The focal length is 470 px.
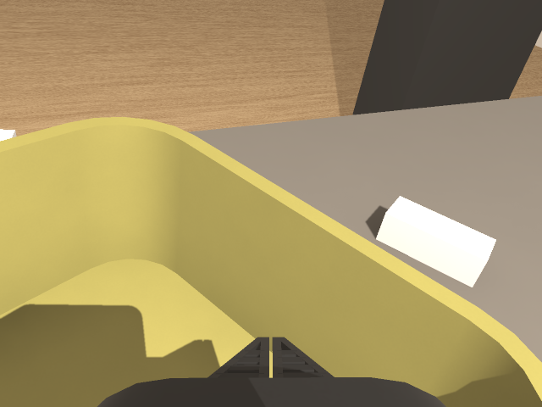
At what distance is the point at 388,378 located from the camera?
0.179 metres

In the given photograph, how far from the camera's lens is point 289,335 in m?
0.210

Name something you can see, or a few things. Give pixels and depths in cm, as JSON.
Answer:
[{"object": "block", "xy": [435, 240], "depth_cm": 28.8}]

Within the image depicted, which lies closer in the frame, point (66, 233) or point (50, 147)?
point (50, 147)

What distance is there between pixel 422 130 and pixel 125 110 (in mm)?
2014

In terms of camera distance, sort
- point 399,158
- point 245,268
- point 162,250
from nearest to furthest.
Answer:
1. point 245,268
2. point 162,250
3. point 399,158

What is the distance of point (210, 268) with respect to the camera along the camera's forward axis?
23.1 cm

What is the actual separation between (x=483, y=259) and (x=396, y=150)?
16.8 centimetres

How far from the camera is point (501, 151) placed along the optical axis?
0.455 m

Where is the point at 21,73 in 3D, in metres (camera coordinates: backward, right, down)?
(-2.404, -1.289, -0.672)

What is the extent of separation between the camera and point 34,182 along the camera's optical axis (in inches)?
7.76

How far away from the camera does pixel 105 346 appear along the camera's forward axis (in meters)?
0.213

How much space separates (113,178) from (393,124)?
0.321m

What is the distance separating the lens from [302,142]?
0.407 m

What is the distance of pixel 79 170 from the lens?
0.696 feet

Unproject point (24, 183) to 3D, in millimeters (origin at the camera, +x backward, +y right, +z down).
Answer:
(-194, -103, -8)

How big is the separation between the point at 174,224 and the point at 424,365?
135 millimetres

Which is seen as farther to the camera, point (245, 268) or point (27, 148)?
point (245, 268)
